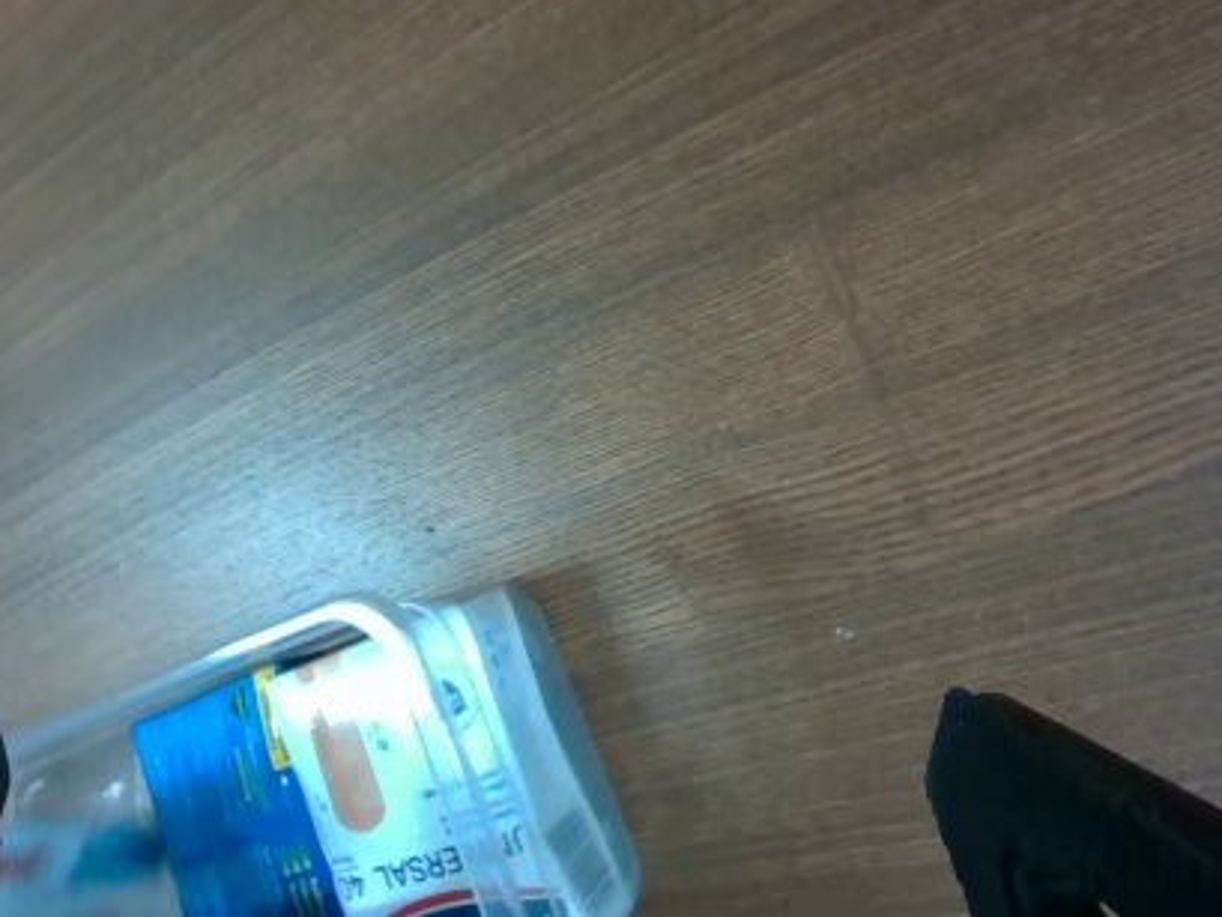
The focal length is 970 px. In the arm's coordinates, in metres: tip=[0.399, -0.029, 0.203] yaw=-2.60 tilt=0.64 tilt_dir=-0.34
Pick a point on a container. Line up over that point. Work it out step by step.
Container: pixel (386, 709)
Where the gripper would land: (805, 531)
Error right in the picture ≈ -0.117 m
Error up in the picture ≈ -0.056 m
Picture right, in the arm's axes = (cos(yaw), sin(yaw)) = (cos(-2.60), sin(-2.60)) = (-0.857, -0.516)
Picture up, in the arm's axes = (-sin(yaw), cos(yaw)) = (0.516, -0.857)
Move = error right * picture right + error up * picture up = -0.117 * (-0.857, -0.516) + (-0.056) * (0.516, -0.857) = (0.071, 0.108) m
Goal = tip + move = (0.399, -0.029) + (0.071, 0.108) = (0.470, 0.079) m
Distance to move = sqrt(0.071^2 + 0.108^2) = 0.129 m
Lined up before moving (within 0.02 m)? 0.129 >= 0.02, so no
